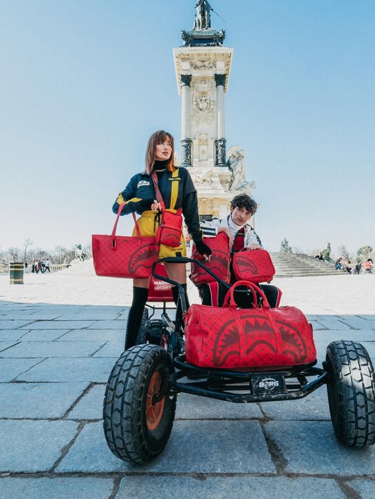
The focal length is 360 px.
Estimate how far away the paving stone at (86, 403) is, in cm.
222.9
